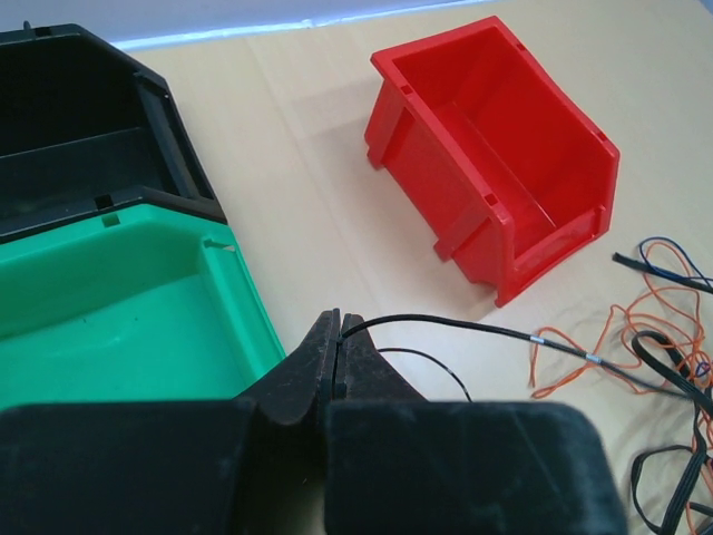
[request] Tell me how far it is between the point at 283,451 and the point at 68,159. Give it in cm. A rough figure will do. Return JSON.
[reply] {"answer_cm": 32}
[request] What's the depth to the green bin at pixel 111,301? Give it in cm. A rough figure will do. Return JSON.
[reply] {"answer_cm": 25}
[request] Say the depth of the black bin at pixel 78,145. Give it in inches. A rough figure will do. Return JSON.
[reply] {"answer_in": 11}
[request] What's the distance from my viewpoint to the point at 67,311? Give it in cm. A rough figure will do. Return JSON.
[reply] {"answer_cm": 24}
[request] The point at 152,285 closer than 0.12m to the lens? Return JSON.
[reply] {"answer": false}
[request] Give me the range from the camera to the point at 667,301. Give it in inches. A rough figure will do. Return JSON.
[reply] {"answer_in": 14}
